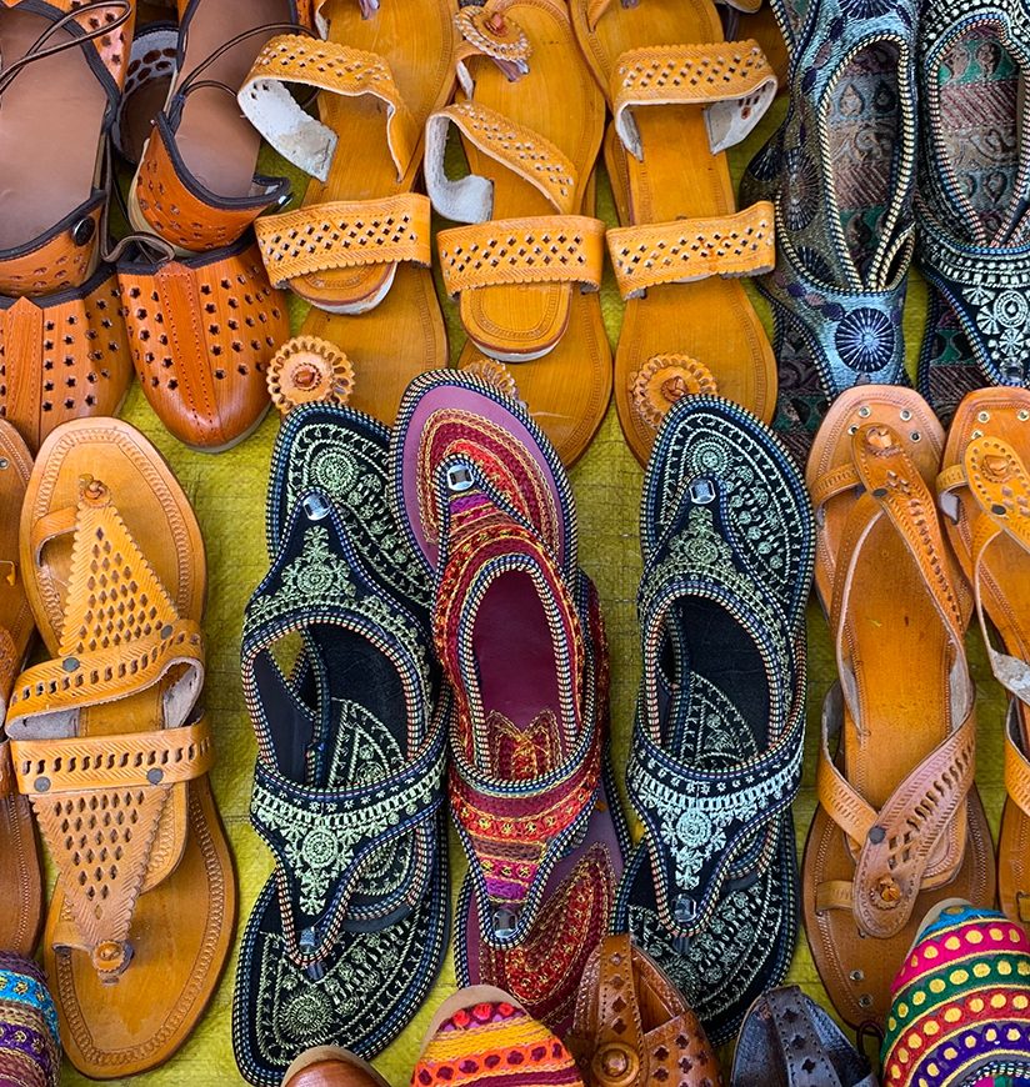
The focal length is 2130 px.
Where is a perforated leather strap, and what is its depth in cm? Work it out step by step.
Location: (894, 828)
Endpoints: (856, 918), (969, 714)
Apparent span = √((969 - 856)² + (918 - 714)²) = 233 px
Real span ≈ 11.6 cm
Distance from the camera = focal length × real span / apparent span = 2130 × 11.6 / 233 = 106.0 cm
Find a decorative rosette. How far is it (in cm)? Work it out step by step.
Location: (309, 374)
Endpoints: (268, 376), (353, 370)
Apparent span = √((353 - 268)² + (376 - 370)²) = 85 px
Real span ≈ 4.6 cm
Distance from the camera = focal length × real span / apparent span = 2130 × 4.6 / 85 = 115.3 cm
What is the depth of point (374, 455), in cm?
112.3
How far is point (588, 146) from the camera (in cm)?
122.5
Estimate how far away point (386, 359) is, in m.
1.181
